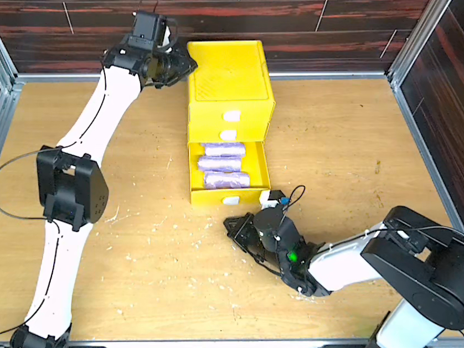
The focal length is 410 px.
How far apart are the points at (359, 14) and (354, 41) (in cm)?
10.3
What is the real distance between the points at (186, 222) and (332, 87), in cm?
61.6
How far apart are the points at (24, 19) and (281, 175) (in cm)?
80.6
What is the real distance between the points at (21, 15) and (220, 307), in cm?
87.4
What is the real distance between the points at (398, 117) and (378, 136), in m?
0.10
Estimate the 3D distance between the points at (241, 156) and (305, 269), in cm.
37.8
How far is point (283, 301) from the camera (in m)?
0.84
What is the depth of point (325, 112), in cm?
115.5
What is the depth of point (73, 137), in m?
0.62
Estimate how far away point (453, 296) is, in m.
0.45
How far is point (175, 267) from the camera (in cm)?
87.8
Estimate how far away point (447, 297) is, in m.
0.45
